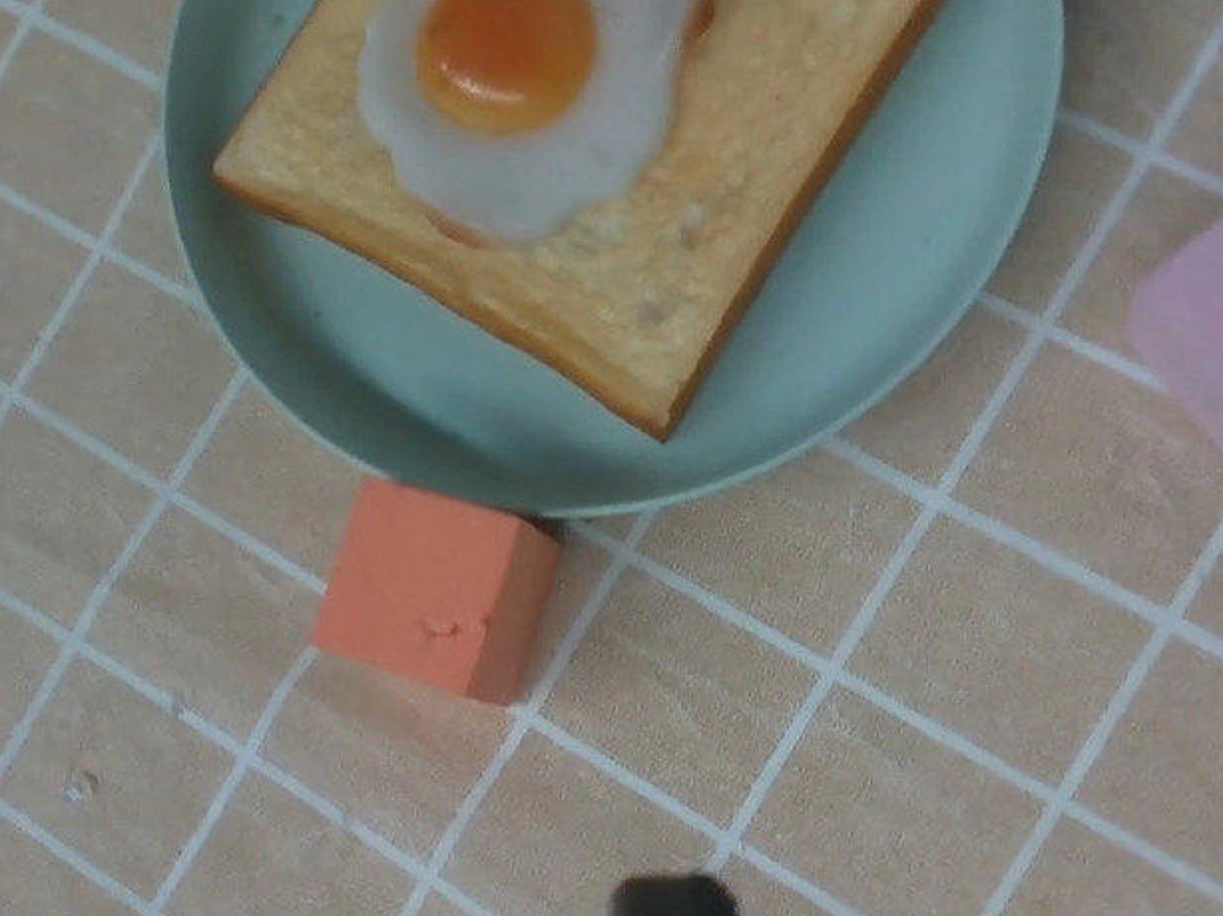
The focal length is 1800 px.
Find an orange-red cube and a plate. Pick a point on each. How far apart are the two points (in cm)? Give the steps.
Orange-red cube: pixel (445, 568), depth ≈ 34.5 cm
Plate: pixel (391, 379), depth ≈ 38.9 cm
Offset in the image plane ≈ 4.3 cm
Depth offset = 38.9 - 34.5 = 4.4 cm
Distance = sqrt(offset in the image plane^2 + depth offset^2) = sqrt(4.3^2 + 4.4^2) = 6.2 cm
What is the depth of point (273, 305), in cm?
39.4
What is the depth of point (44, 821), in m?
0.395
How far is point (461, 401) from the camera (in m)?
0.385
